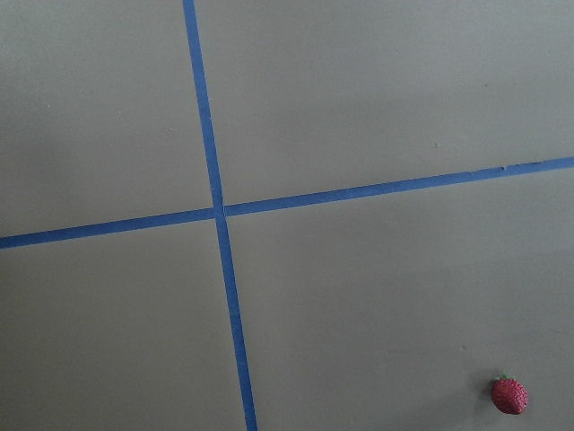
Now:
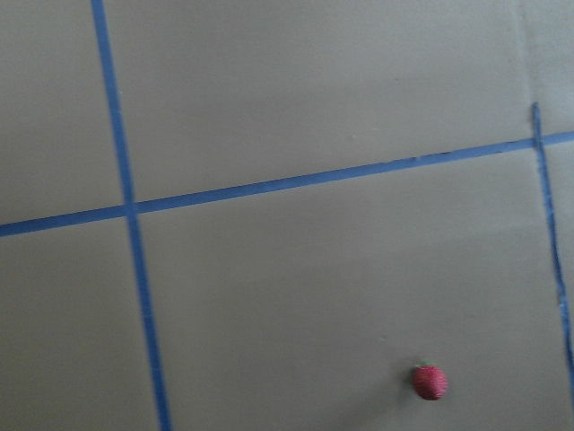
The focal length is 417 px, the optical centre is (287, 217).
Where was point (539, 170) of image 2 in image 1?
out of view
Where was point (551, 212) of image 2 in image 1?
out of view
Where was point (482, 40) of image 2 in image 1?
out of view
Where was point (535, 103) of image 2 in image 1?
out of view
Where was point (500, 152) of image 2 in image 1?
out of view
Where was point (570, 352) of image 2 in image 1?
out of view
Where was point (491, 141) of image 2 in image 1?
out of view
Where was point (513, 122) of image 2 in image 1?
out of view
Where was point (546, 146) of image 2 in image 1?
out of view
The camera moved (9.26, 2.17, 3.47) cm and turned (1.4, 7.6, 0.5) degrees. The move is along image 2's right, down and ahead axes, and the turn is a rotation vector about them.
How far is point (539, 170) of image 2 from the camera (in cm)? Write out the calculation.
Match in image 1: out of view, so can't triangulate
Depth by eye ≈ 41.0 cm
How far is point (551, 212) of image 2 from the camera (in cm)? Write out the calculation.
Match in image 1: out of view, so can't triangulate
Depth by eye ≈ 41.3 cm
